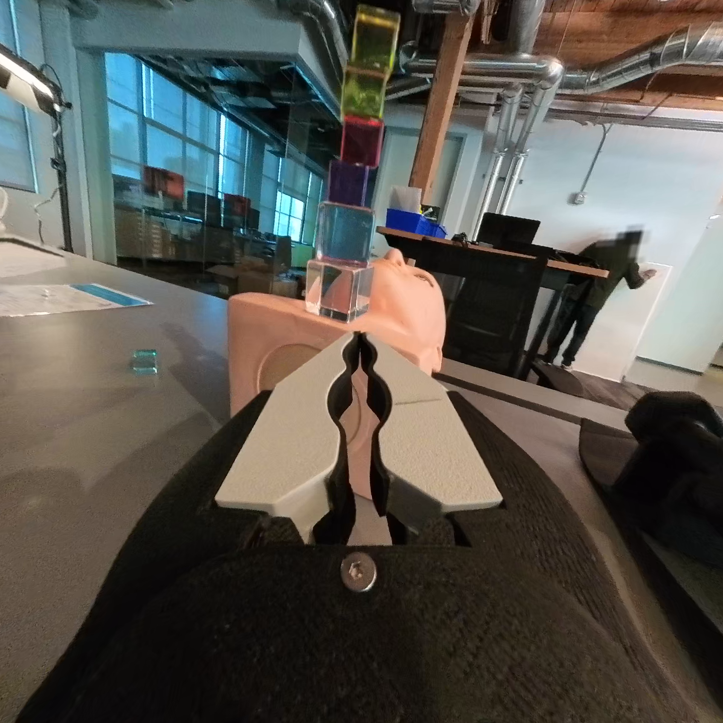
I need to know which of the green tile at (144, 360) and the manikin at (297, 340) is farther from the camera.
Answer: the green tile
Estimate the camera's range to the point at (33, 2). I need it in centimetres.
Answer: 323.9 cm
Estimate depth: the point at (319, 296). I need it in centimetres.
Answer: 22.7 cm
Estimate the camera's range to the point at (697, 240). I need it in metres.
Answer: 3.502 m
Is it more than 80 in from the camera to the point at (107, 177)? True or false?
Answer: true
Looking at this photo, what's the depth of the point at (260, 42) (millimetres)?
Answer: 2783 mm
